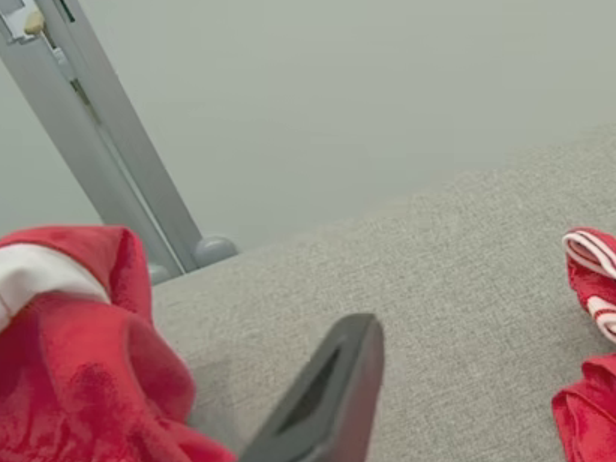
Find the depth of point [492, 362]. No need to be exact.
Around 26 cm.

Which is farther away in this picture, point [324, 153] or point [504, 461]?
Point [324, 153].

How far is point [219, 225] from me, looking through this camera? No need to be exact.
Around 73 cm.

Compute the depth of point [465, 443] in camera coordinates. No need to be exact.
Around 23 cm.

Tell me the distance between the camera and point [30, 42]. No need to be exact.
Around 64 cm.

Would you say point [102, 258] sits under 12 cm away from the camera?
No.

Any idea how far point [324, 153] is from point [465, 443]? No need to be exact.
Around 51 cm.

Please compute the straight-line distance between point [492, 362] and point [219, 225]. No need to be exact.
Around 50 cm.

